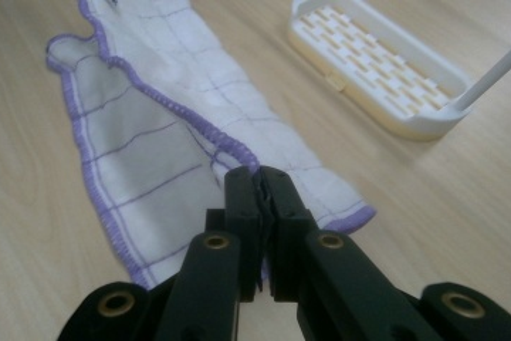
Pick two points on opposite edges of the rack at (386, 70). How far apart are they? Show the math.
Actual size ~ 13.7 cm
Edges: (297, 50), (484, 91)
Size in pixels = sqrt((484 - 297)**2 + (91 - 50)**2) = 191 px
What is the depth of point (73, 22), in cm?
28.2
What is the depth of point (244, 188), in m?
0.09
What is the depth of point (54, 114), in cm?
23.3
